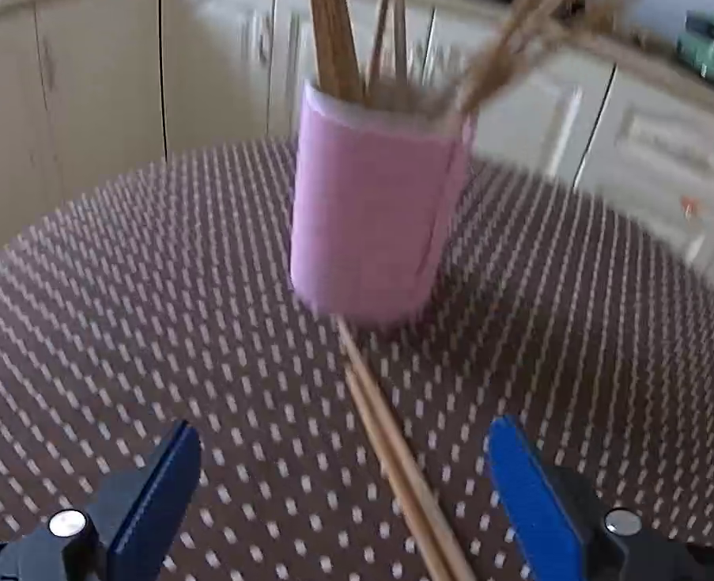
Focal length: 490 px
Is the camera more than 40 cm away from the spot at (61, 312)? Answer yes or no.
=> No
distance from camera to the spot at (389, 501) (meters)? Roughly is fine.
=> The spot at (389, 501) sits about 0.18 m away.
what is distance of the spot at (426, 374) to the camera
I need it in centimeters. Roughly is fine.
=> It's 23 cm away.
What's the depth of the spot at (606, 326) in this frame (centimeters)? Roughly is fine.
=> Somewhere near 28 cm.
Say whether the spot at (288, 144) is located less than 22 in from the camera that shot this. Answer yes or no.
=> Yes
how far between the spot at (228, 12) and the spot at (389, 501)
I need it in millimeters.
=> approx 1303 mm
